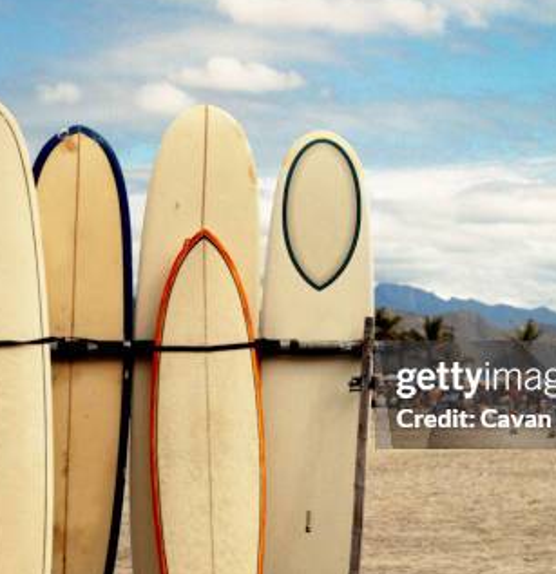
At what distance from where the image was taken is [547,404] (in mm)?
23567

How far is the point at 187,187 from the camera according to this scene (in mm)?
6762

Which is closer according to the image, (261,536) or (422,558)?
(261,536)

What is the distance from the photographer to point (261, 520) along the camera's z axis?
6.70 meters

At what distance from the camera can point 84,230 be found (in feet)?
22.3

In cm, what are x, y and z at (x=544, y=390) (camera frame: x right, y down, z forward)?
(463, 179, 2450)

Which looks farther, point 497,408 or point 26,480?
point 497,408

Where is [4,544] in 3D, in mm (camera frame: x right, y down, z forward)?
(-1207, 1133, 6276)

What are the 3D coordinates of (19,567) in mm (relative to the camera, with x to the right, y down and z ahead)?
(-1150, 1244, 6320)

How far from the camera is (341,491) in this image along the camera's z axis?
6.97 metres

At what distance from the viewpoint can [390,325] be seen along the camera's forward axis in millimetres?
51990

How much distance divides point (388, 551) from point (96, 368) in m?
4.53

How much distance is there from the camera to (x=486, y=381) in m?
24.6

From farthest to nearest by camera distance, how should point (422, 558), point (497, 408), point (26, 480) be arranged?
point (497, 408) > point (422, 558) > point (26, 480)

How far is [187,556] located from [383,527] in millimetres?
5511

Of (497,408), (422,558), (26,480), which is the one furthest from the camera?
(497,408)

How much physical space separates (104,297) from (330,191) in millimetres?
1221

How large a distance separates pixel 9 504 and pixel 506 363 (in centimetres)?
1893

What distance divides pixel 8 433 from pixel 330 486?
1.63 metres

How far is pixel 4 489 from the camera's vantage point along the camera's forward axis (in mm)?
6278

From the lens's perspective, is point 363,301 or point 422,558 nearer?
point 363,301

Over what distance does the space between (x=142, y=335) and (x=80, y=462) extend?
0.68 m

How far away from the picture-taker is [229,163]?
6.80 meters
